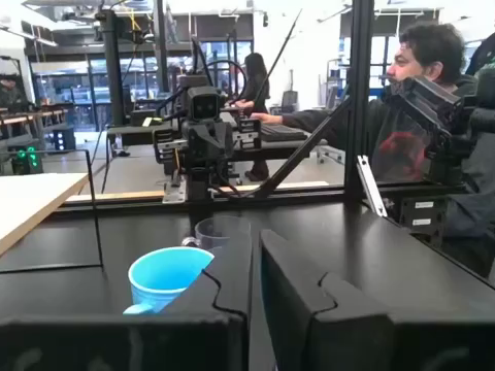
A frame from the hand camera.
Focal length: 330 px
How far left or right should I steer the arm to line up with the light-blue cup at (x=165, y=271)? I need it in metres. Left by 0.073 m.
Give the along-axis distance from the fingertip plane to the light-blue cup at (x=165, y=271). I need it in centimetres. 20.7 cm.
